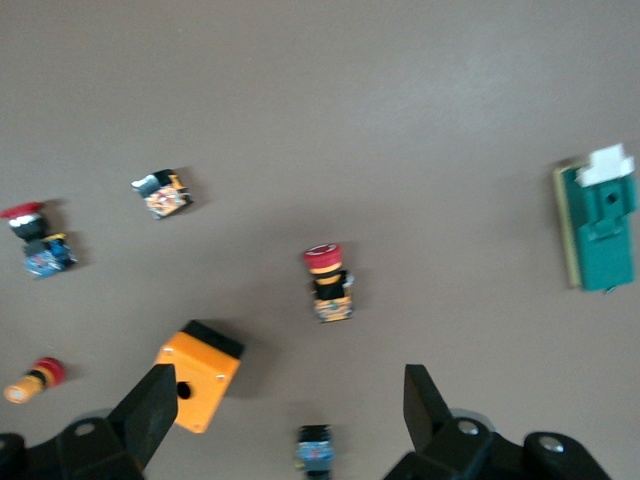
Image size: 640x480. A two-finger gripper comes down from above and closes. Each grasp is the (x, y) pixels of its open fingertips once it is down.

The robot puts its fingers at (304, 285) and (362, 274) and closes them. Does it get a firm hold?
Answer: Yes

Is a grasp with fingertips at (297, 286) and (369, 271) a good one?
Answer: Yes

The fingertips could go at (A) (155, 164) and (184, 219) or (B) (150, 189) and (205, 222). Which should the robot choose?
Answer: A

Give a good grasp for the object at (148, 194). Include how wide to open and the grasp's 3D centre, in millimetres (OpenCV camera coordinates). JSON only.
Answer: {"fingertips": [[129, 184], [206, 204]], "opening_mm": 85, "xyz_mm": [-161, -52, 401]}

